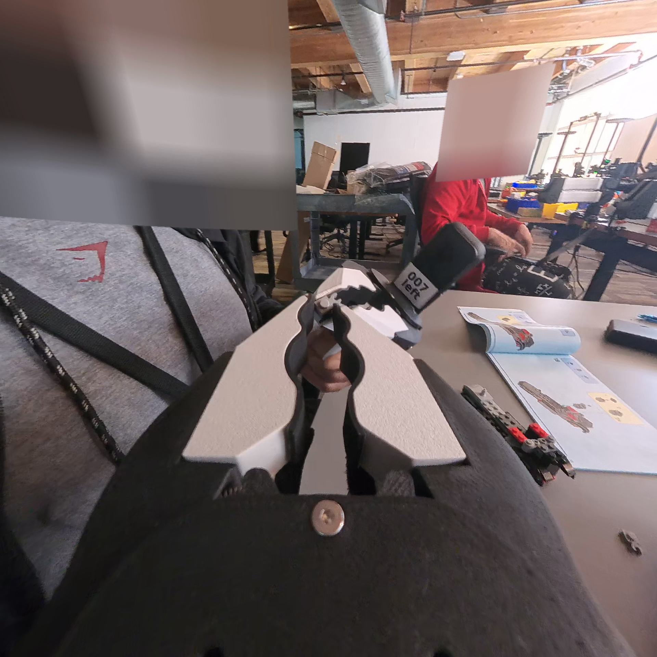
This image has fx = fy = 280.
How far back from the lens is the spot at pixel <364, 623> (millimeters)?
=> The spot at pixel <364, 623> sits about 39 mm away.
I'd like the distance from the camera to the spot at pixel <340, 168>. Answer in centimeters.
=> I'd say 395.7 cm.
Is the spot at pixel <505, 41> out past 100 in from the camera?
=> Yes
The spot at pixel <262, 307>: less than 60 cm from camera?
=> Yes
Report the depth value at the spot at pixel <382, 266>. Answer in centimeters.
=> It's roughly 248.9 cm from the lens.
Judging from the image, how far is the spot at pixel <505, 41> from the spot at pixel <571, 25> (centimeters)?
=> Best guess: 84.7 cm.
